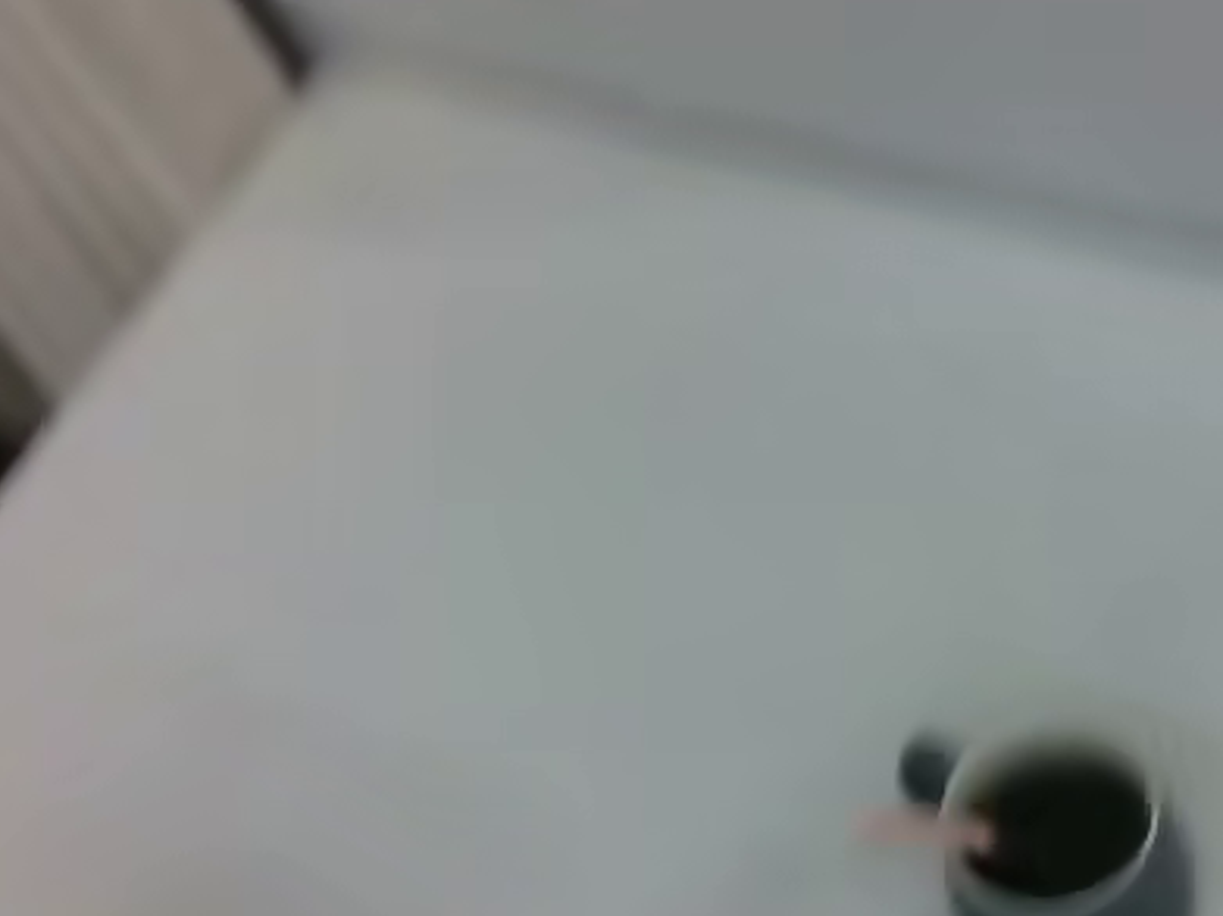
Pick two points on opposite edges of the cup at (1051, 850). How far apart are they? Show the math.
Physical size: about 8.6 cm
Edges: (948, 896), (1166, 800)
Size in pixels = sqrt((1166 - 948)^2 + (896 - 800)^2) = 238 px
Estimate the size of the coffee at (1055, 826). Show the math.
Physical size: about 5.8 cm
Edges: (994, 830), (1150, 821)
Size in pixels = sqrt((1150 - 994)^2 + (830 - 821)^2) = 156 px
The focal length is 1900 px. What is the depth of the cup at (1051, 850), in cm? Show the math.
Distance = focal length * physical size / size in pixels = 1900 * 8.6 / 238 = 68.7 cm
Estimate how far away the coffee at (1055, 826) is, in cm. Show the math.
Distance = focal length * physical size / size in pixels = 1900 * 5.8 / 156 = 70.6 cm
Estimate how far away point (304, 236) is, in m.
1.017
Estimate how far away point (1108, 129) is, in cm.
84.3
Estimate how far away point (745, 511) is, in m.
0.872
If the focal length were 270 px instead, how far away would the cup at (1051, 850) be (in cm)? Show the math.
Distance = focal length * physical size / size in pixels = 270 * 8.6 / 238 = 9.8 cm
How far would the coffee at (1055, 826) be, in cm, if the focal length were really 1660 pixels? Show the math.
Distance = focal length * physical size / size in pixels = 1660 * 5.8 / 156 = 61.7 cm
